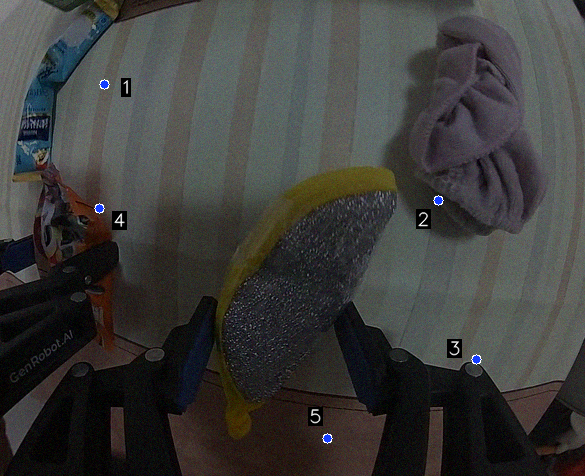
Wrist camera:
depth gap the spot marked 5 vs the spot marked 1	26 millimeters
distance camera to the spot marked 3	117 millimeters
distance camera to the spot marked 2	105 millimeters
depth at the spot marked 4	123 millimeters
